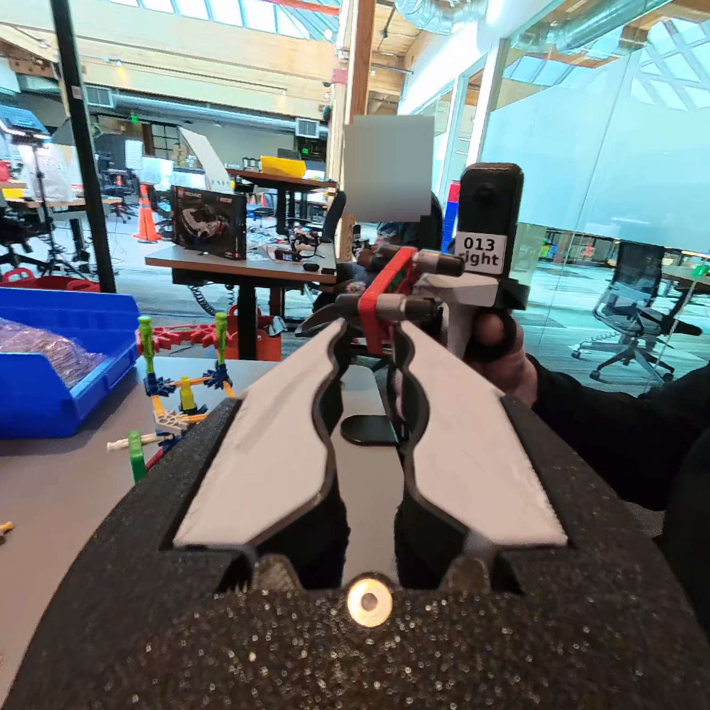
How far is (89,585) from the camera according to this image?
0.193ft

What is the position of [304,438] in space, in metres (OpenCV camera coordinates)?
(-0.011, 0.018, 0.083)

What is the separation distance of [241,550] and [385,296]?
0.311 feet

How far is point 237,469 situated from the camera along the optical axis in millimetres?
77

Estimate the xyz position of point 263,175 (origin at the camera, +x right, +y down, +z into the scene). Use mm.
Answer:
(-561, -1118, 2407)

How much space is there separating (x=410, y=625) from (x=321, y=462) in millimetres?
35

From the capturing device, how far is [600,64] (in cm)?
220.8

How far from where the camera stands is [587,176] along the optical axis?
7.406 ft

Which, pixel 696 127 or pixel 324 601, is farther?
pixel 696 127

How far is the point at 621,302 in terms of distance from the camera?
272.5cm

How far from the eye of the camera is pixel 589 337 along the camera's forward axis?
328.9 centimetres

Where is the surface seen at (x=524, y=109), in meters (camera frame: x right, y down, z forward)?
(1.391, -1.993, 3.008)

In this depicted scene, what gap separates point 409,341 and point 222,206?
67.68 inches

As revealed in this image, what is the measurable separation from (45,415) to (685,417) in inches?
25.66

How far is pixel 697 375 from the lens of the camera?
0.37 m

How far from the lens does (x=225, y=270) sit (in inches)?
61.02

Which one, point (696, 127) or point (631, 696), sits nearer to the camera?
point (631, 696)

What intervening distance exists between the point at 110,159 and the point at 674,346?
676.2 cm

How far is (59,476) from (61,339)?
220mm

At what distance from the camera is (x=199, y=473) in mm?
76
